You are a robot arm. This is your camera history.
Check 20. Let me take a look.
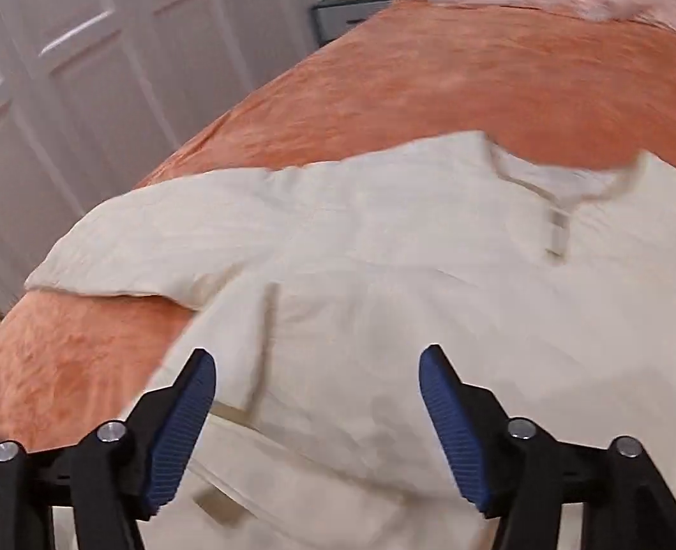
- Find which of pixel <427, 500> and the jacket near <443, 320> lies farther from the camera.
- The jacket near <443, 320>.
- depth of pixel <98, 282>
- 36.4 cm.
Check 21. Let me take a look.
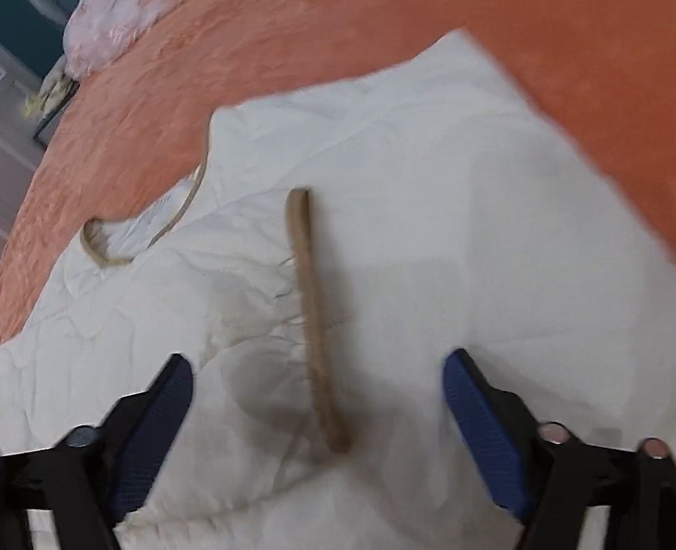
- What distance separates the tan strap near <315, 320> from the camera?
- 15.5 cm.
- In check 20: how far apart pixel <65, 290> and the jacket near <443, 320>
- 41.5 cm.
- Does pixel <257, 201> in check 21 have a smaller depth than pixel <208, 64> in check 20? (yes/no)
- Yes.
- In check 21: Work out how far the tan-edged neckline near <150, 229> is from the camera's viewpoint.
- 28.4 cm.
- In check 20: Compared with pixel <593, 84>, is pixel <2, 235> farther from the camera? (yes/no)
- Yes.
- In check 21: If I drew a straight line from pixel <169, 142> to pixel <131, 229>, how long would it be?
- 12.4 cm.
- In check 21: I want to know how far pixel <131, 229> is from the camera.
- 30.6 cm.
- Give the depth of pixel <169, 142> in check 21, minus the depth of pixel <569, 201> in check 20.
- 7.5 cm.
